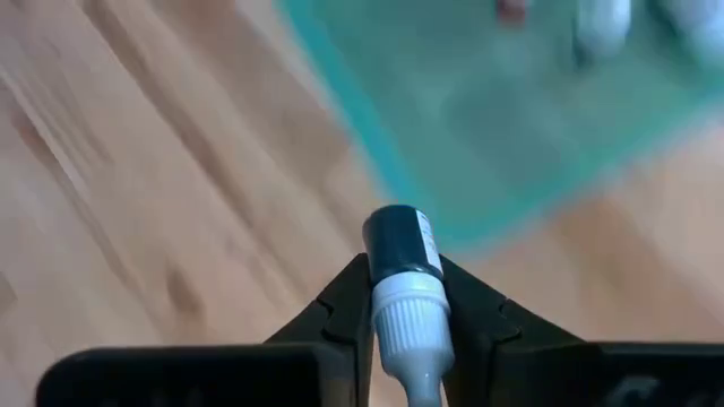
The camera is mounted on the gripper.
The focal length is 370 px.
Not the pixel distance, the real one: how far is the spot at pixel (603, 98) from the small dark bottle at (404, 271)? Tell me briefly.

16 cm or so.

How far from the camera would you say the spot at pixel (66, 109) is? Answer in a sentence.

That's 27 cm.

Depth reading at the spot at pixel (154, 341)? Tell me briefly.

24 cm from the camera.

